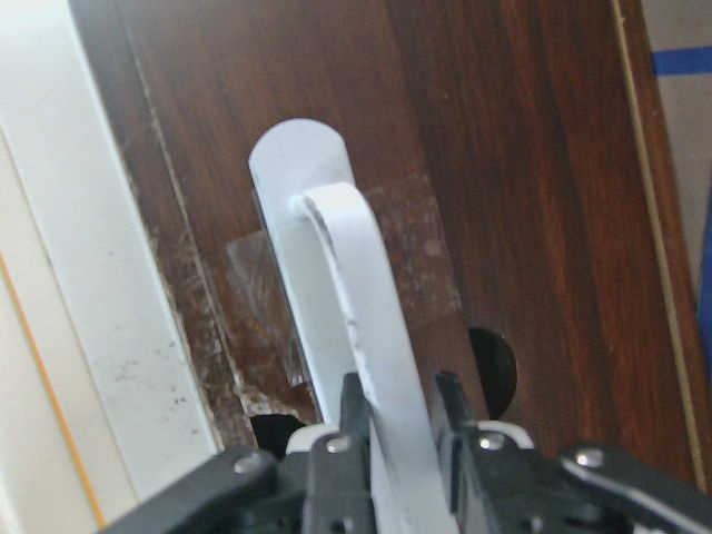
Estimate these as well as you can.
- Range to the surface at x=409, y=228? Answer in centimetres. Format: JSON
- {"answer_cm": 18.3}
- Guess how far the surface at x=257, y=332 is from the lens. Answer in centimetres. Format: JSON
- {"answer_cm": 16.7}
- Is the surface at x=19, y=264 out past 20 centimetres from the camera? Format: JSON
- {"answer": false}
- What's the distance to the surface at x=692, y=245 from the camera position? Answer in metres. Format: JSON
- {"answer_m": 0.220}
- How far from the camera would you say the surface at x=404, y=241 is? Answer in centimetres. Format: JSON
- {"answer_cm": 18.2}
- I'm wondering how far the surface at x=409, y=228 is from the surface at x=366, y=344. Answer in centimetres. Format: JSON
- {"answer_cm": 6.1}
